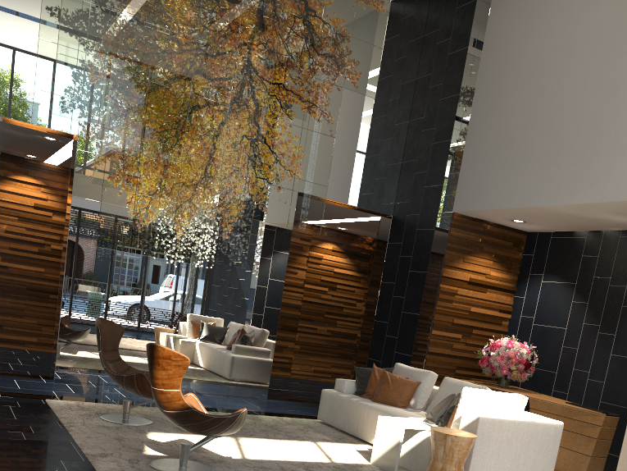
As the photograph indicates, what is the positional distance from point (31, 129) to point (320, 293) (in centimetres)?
609

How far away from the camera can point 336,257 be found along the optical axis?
13479 millimetres

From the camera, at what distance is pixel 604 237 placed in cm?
874

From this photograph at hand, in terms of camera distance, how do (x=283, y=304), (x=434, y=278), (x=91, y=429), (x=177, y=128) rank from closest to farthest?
(x=91, y=429)
(x=177, y=128)
(x=434, y=278)
(x=283, y=304)

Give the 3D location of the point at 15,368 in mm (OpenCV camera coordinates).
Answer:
(-3759, 1629, 8856)

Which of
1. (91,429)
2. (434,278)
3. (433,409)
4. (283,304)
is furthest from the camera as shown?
(283,304)

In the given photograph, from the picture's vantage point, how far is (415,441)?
20.0 ft

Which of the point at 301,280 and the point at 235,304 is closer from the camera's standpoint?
the point at 235,304

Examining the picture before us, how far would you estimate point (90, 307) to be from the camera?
28.1 feet

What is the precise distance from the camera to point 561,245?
930 cm

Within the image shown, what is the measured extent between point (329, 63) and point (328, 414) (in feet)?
13.4

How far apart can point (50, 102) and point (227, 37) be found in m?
2.07

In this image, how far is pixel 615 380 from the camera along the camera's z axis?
8.03m

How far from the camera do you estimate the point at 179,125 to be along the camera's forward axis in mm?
8206

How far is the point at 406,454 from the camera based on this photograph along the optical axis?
618 centimetres

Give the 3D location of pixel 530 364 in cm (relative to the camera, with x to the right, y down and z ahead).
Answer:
(268, 155, 861)

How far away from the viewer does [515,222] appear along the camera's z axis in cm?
934

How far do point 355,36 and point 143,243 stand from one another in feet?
11.6

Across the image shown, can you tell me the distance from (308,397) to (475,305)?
9.40 ft

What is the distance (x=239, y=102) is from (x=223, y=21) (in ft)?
2.63

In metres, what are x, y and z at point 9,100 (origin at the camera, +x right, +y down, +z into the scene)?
(-3.26, -1.38, 8.30)

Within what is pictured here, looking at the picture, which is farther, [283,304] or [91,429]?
[283,304]

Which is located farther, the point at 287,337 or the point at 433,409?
the point at 287,337
